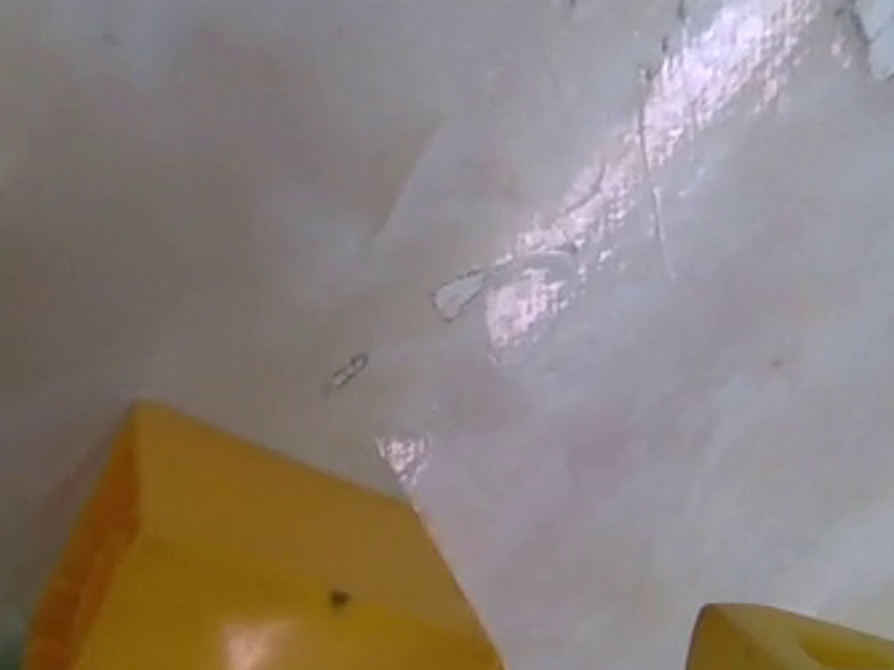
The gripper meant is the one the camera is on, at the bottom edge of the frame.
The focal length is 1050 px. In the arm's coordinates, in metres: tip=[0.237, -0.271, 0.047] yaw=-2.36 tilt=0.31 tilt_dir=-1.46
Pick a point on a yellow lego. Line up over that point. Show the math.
Yellow lego: at (262, 660)
Going straight down, the gripper lands at: (308, 628)
Offset right in the image ≈ -0.004 m
Offset up in the image ≈ -0.003 m
Image right, in the arm's axes = (cos(yaw), sin(yaw)) = (cos(-2.36), sin(-2.36)) = (-0.710, -0.704)
Image up, in the arm's axes = (-sin(yaw), cos(yaw)) = (0.704, -0.710)
Move = offset right × image right + offset up × image up = -0.004 × (-0.710, -0.704) + (-0.003) × (0.704, -0.710) = (0.001, 0.005) m
New position = tip + move = (0.237, -0.271) + (0.001, 0.005) = (0.238, -0.266) m
Length of the move = √(0.001² + 0.005²) = 0.005 m
Lined up already (within 0.02 m)? 0.005 < 0.02, so yes
